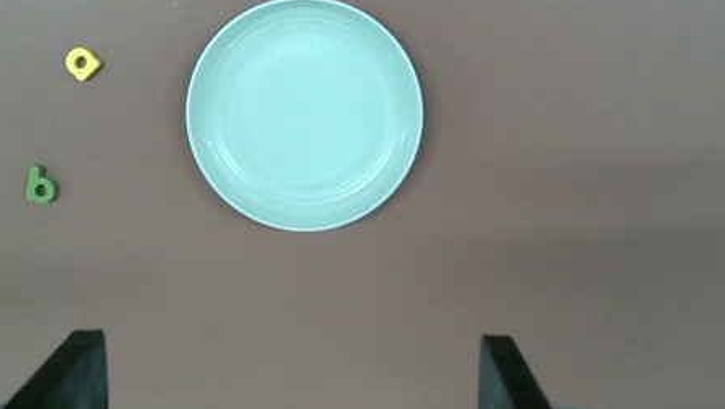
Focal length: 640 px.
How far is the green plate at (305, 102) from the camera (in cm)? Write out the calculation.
Actual size ≈ 19.8 cm
Opposite edges: (187, 114), (422, 114)
Size in pixels = 422 - 187 = 235 px
Distance = focal length * actual size / size in pixels = 640 * 19.8 / 235 = 53.9 cm
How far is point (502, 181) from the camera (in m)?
0.56
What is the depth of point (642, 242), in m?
0.57
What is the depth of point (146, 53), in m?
0.55
